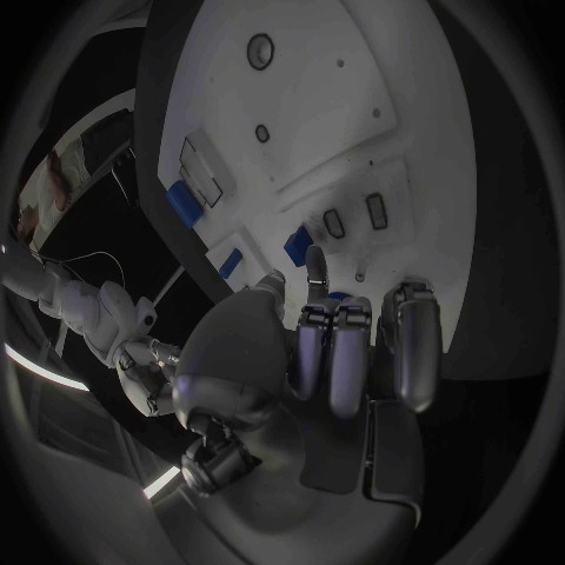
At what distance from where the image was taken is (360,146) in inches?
3.41

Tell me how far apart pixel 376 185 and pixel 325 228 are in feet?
0.183

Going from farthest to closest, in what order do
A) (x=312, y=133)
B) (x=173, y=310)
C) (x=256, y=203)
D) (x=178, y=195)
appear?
(x=173, y=310), (x=178, y=195), (x=256, y=203), (x=312, y=133)

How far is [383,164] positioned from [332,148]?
35 mm

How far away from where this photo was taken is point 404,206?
3.43 inches

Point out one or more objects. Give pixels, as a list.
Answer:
- board (341, 106)

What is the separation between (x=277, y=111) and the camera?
0.090 m

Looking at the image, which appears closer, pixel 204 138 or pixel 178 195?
pixel 204 138

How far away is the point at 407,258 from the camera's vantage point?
0.383 ft

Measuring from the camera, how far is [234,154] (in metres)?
0.141

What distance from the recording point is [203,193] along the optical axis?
18.0 cm

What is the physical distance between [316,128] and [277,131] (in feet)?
0.102

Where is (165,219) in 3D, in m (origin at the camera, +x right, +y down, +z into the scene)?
(-0.351, -0.150, 0.381)

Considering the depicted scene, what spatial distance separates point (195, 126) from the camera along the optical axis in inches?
5.26

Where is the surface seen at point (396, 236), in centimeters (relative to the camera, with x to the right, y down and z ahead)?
(8.6, -2.9, 10.4)

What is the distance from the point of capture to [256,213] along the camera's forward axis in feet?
0.603

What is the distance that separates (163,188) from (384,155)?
412 mm

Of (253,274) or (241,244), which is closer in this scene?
(241,244)
